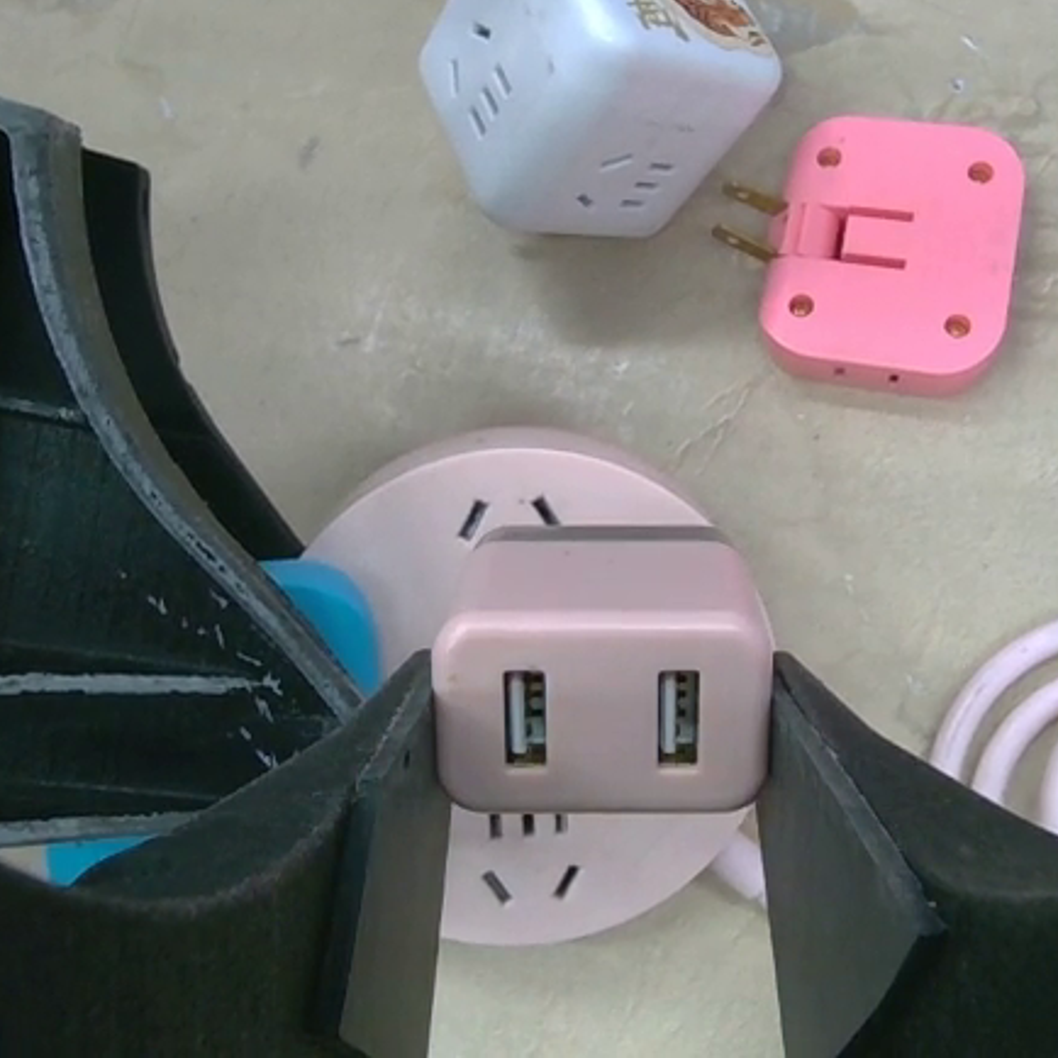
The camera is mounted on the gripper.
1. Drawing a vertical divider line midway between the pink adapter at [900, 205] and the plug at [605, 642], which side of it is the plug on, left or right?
Left.
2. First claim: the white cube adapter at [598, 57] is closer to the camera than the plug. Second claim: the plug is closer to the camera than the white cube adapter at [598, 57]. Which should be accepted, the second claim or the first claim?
The second claim.
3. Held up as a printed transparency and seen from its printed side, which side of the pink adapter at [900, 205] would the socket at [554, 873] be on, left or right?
Left.
